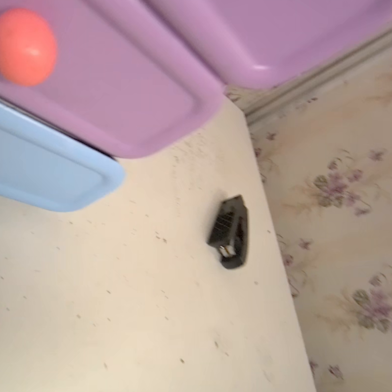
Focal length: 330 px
Looking at this photo, would you say the pink knob @ <23, 47> is nearer to the camera than point <350, 81>?
yes
Could you estimate how far point <97, 42> is from the camera?
~4.4 inches
Point <364, 81> is how far from the camera?
~29.3 inches
Distance of point <44, 87> from the lens?
~5.0 inches
I'm wondering how far point <54, 329> is from the pink knob @ <23, 47>.
~6.8 inches
how far away is point <54, 329> from the camera in this shot
~8.0 inches
